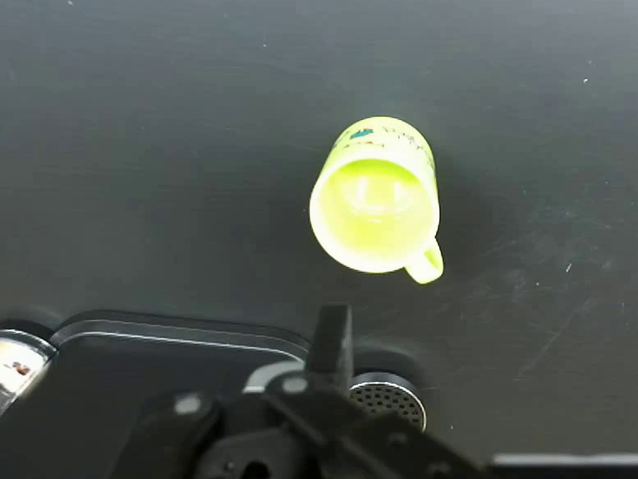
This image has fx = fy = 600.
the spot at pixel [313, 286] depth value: 54 cm
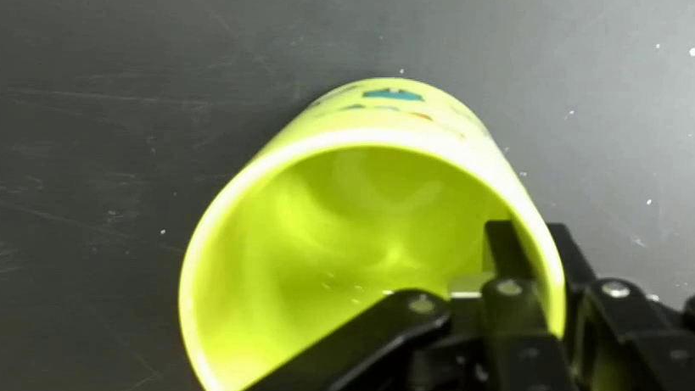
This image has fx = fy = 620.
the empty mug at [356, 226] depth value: 23 cm
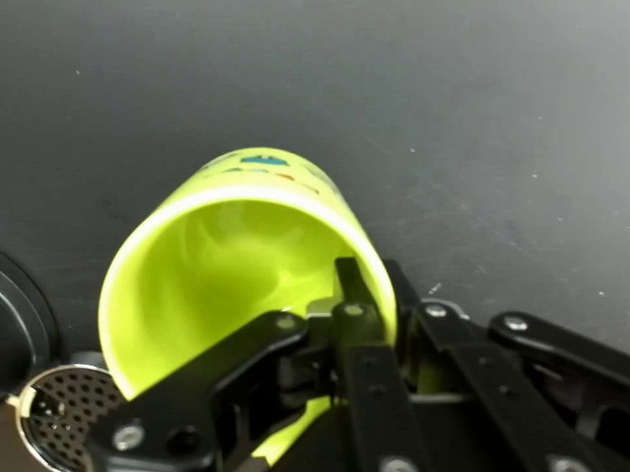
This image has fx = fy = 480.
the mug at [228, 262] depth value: 22 cm
